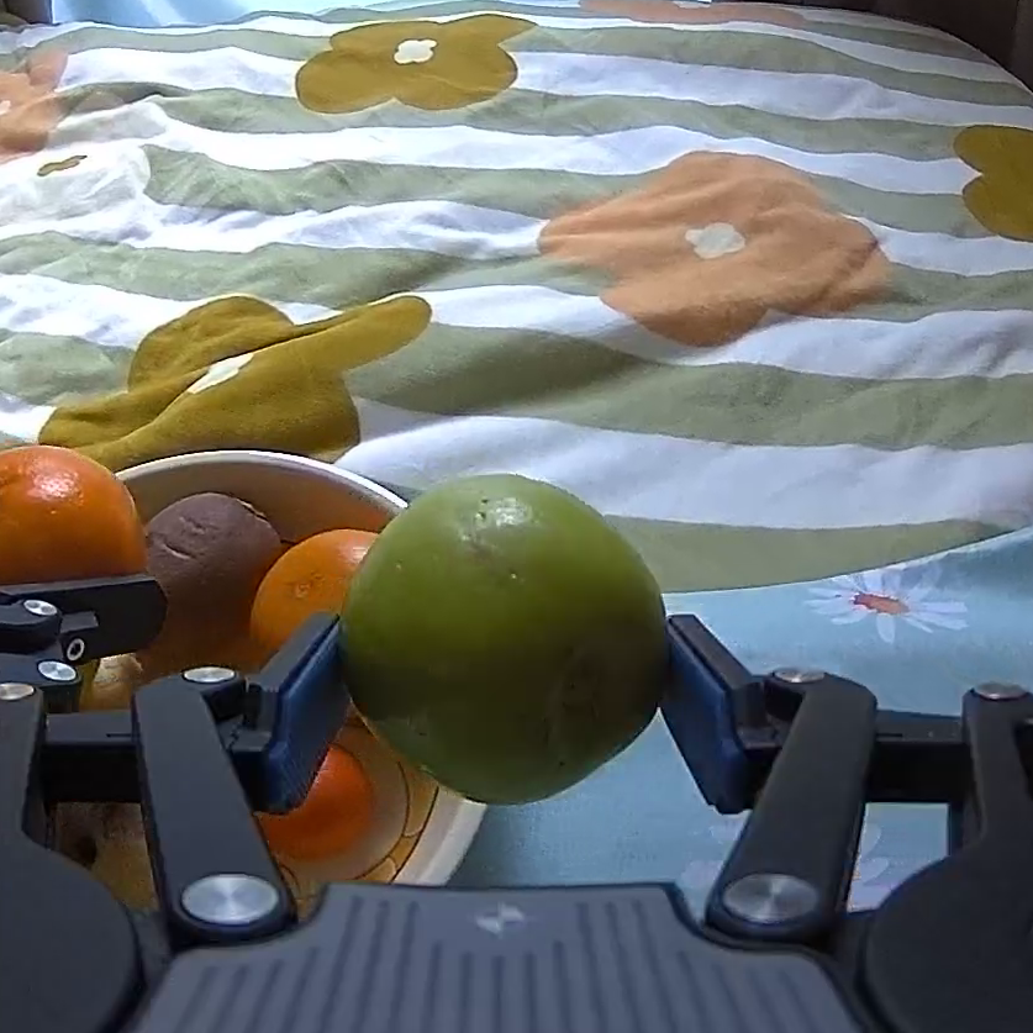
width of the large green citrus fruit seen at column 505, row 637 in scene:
4.5cm
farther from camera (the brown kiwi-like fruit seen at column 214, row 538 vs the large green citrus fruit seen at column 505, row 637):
The brown kiwi-like fruit
